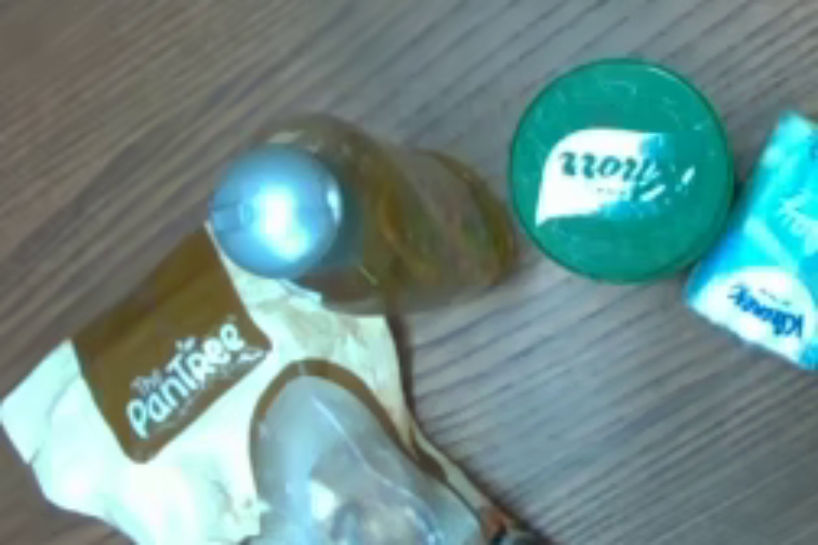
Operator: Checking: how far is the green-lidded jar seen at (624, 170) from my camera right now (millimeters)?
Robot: Around 299 mm.
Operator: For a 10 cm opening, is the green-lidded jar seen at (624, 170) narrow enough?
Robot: Yes.
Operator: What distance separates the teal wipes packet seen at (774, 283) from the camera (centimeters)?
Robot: Around 35.2 cm.
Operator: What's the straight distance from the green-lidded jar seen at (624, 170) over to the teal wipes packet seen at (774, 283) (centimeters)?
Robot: Around 8.4 cm.
